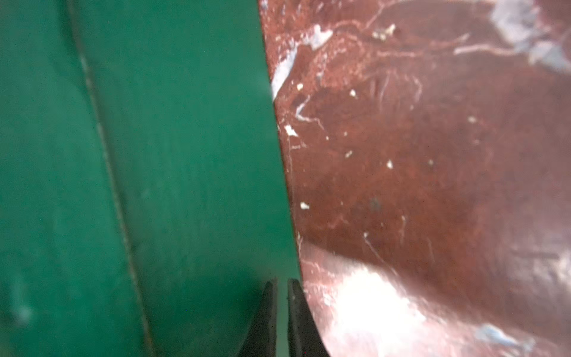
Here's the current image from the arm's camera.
**Question:** What's the depth of point (310, 225) in this frame?
**Answer:** roughly 0.11 m

**Question:** I want to know how far point (473, 162) is from point (310, 225).
**Answer:** roughly 0.07 m

**Question:** Distance between point (489, 122) and point (489, 91) please
**Answer:** roughly 0.01 m

**Question:** Give me the depth of point (445, 53).
**Answer:** roughly 0.07 m

**Question:** How far back from the lens is point (489, 122)?
**Answer:** roughly 0.07 m

**Question:** What's the spatial distance between point (432, 319) and point (445, 53)?
**Answer:** roughly 0.10 m

**Question:** Estimate how far from the lens point (473, 162) is.
**Answer:** roughly 0.07 m

